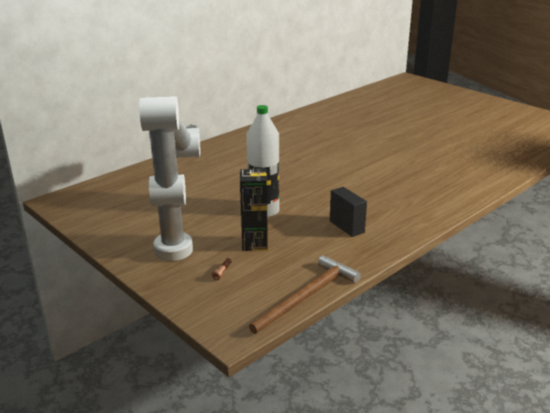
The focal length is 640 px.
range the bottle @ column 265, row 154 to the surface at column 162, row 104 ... 1.2 ft.
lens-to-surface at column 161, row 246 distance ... 5.3 ft.
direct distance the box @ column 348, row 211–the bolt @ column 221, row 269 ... 1.2 ft.
